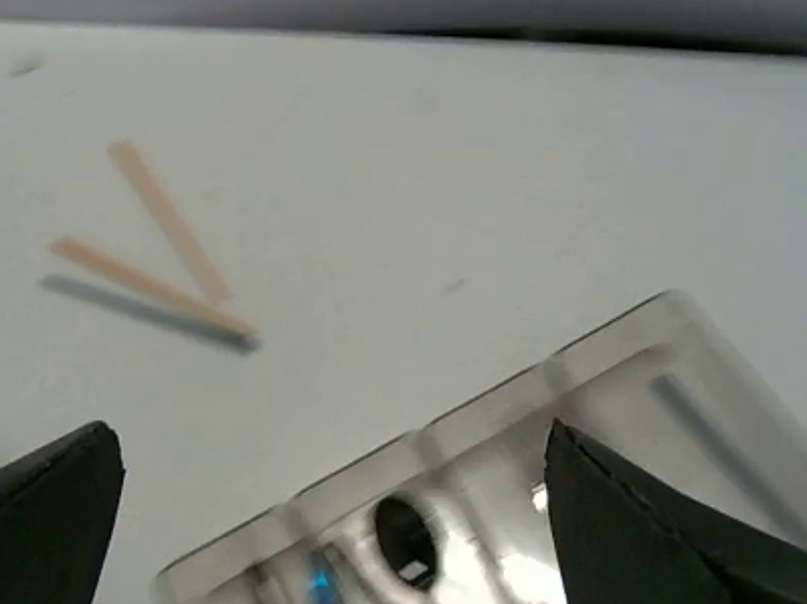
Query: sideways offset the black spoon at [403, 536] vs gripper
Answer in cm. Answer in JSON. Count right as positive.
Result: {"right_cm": 3}
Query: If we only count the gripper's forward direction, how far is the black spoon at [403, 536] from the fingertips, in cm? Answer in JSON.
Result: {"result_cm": 12}
